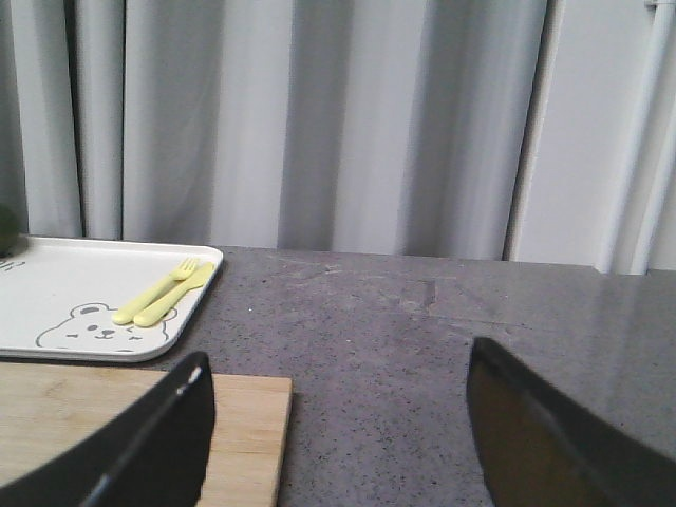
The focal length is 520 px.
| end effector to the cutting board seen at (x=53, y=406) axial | 206 millimeters |
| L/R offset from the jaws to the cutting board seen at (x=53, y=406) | left: 202 millimeters |
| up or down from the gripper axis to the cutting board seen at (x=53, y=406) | down |
